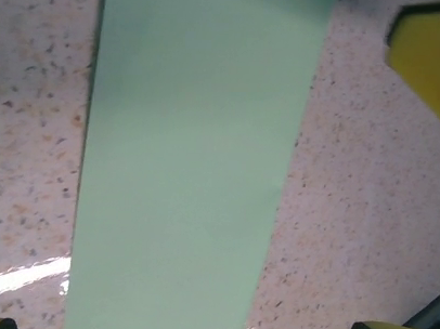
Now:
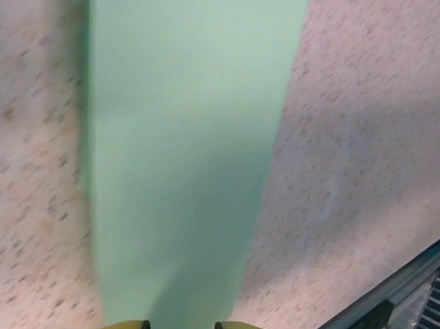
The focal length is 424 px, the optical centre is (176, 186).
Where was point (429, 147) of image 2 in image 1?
out of view
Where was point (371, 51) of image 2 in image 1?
hidden
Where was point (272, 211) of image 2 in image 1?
[314, 219]
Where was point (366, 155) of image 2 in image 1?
[400, 164]
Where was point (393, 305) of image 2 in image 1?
out of view
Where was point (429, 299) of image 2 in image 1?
out of view
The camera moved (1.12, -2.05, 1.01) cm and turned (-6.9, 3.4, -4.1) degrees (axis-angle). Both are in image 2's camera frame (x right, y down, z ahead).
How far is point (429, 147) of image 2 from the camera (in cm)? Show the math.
Same point in image 1: out of view, so can't triangulate
Estimated depth ≈ 41.1 cm
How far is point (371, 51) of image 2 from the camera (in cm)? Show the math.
Same point in image 1: hidden, so can't triangulate
Estimated depth ≈ 25.9 cm
